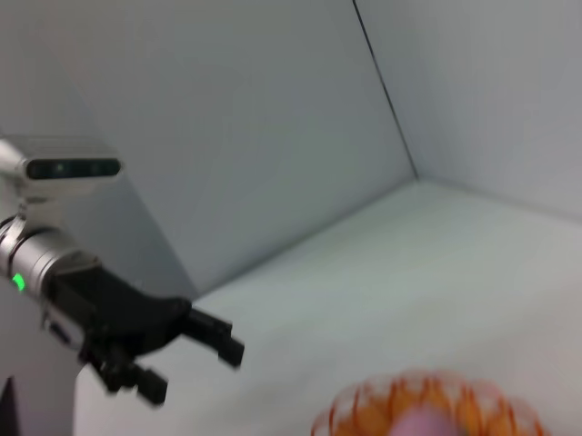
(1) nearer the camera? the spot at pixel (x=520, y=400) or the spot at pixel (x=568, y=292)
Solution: the spot at pixel (x=520, y=400)
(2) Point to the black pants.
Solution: black pants not visible
